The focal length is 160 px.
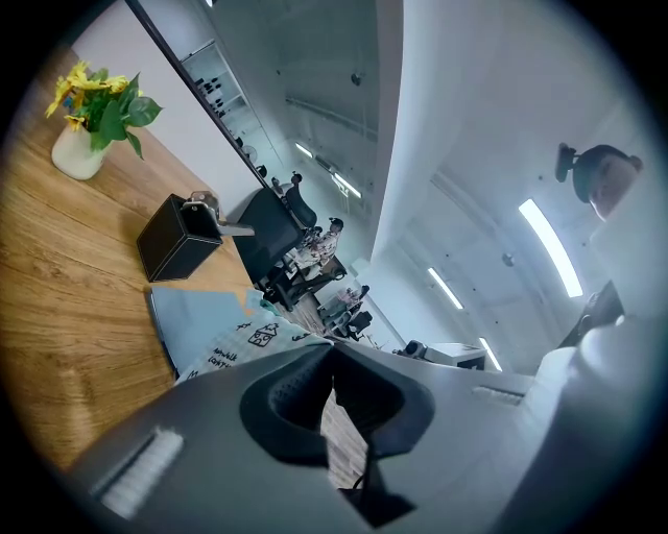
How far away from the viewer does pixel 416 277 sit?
4.216 meters

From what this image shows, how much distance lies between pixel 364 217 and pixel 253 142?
4.641 m

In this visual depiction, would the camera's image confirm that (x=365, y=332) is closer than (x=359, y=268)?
Yes

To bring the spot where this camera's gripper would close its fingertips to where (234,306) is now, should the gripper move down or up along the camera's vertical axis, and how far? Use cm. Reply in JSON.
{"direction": "down", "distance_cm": 4.5}

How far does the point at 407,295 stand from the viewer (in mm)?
4083

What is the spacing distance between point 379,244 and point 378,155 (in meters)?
2.398

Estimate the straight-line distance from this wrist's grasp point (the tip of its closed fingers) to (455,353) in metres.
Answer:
0.130

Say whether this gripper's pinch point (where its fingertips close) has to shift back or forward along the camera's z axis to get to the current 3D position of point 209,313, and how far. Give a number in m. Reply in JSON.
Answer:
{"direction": "forward", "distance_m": 0.138}

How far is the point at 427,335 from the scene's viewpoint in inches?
144.81

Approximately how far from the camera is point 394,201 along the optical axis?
240.3cm

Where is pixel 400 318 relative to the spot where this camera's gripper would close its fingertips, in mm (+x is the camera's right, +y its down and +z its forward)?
(1753, 1389, 3790)

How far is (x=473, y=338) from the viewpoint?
3.375 meters

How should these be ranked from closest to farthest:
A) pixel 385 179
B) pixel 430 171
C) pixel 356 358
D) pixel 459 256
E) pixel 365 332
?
pixel 356 358, pixel 385 179, pixel 430 171, pixel 459 256, pixel 365 332

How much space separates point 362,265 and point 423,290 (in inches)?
74.09

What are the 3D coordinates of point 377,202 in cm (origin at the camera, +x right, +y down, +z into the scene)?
(68.7, -99.0, 237.0)

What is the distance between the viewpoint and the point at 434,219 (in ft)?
9.882

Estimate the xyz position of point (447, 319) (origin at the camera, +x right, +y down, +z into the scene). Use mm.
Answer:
(3201, 1562, 3774)

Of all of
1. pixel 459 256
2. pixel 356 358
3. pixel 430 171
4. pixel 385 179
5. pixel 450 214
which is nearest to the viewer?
pixel 356 358

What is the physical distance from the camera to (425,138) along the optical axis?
142.2cm

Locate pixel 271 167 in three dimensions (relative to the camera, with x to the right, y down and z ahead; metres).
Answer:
(-2.261, -3.544, 4.969)

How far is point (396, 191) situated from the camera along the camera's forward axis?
2.160 metres

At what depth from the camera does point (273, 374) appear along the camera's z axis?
0.063 metres

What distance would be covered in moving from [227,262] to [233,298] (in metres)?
0.156

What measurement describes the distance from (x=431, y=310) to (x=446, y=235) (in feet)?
7.018

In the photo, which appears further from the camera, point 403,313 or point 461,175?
point 403,313

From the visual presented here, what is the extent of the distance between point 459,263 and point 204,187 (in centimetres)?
426.8

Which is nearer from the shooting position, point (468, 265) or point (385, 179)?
point (385, 179)
